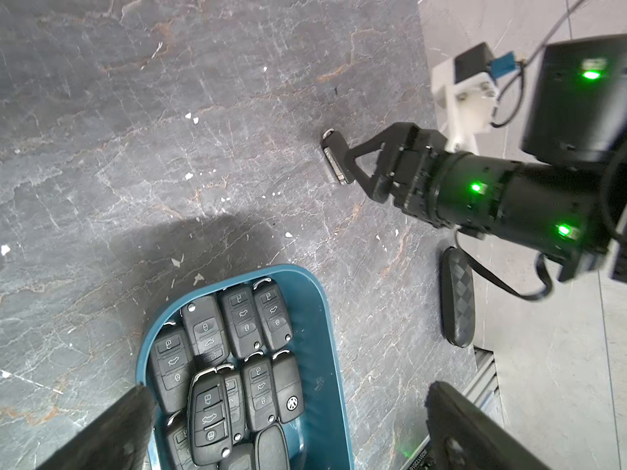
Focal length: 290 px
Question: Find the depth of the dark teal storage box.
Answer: Approximately 28.2 centimetres.

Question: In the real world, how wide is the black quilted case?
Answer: Approximately 5.8 centimetres.

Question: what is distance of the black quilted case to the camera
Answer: Approximately 48.7 centimetres.

